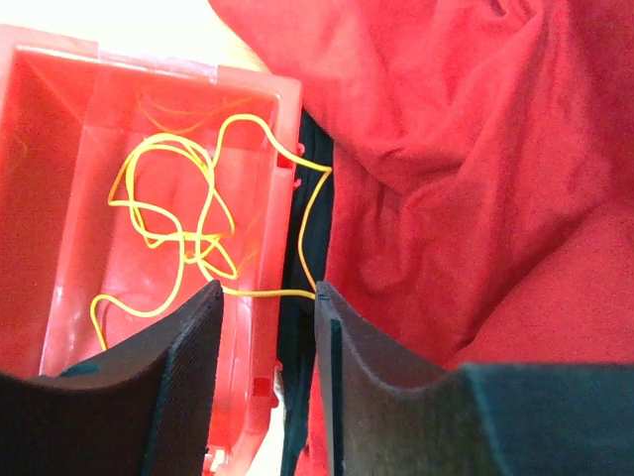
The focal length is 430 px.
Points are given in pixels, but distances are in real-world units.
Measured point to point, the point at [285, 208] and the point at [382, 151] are 3 inches apart.
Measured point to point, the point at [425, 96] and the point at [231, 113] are 4 inches apart.
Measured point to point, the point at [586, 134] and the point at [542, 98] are 1 inch apart.
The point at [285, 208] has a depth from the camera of 7 inches.
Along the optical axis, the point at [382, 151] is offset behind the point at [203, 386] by 4 inches.
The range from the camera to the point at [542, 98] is 9 inches.
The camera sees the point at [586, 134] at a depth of 9 inches.
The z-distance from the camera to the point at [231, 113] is 7 inches.
